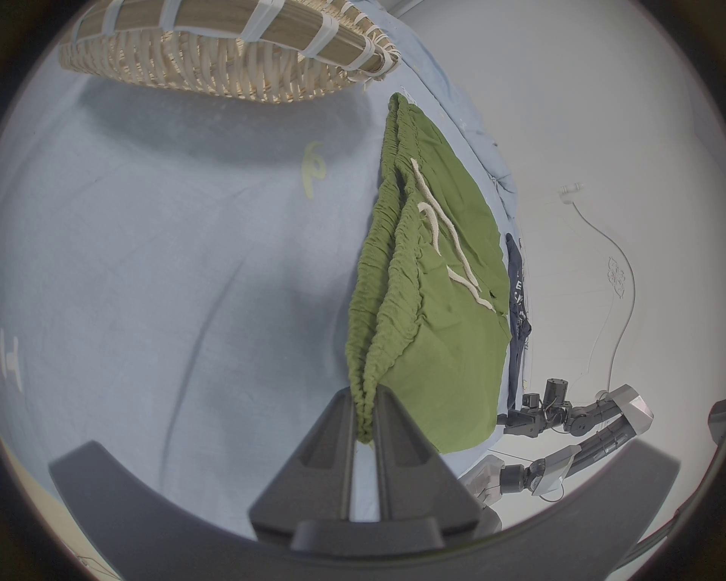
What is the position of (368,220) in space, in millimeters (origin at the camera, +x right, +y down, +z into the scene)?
(5, -61, 163)

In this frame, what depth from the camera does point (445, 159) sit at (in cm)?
19.8

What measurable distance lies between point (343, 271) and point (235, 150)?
11.1 cm

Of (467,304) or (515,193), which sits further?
(515,193)

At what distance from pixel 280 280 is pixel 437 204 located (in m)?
0.164

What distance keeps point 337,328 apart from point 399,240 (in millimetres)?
72

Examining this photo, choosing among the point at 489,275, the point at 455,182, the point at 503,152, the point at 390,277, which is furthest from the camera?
the point at 503,152

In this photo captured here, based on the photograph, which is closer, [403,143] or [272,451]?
[272,451]

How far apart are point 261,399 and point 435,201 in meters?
0.213

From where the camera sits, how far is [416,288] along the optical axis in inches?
4.71

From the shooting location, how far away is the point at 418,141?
185mm

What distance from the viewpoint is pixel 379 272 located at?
12.1cm

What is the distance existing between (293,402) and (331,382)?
2.9 centimetres

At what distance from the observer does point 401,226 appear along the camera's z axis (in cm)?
12.9

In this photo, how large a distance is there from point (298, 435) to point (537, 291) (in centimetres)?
126.5

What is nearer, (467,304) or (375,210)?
(375,210)

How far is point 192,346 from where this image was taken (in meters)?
0.074

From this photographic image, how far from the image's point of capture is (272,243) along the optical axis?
10.7cm

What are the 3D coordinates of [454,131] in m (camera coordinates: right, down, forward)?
(0.276, -0.484, 0.453)

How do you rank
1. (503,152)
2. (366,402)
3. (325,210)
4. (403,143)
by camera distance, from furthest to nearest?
(503,152) > (403,143) > (325,210) > (366,402)

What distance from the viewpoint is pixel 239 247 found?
95 mm

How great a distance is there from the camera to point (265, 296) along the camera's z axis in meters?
0.102

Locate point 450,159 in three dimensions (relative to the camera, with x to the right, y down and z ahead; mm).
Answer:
(108, -162, 201)
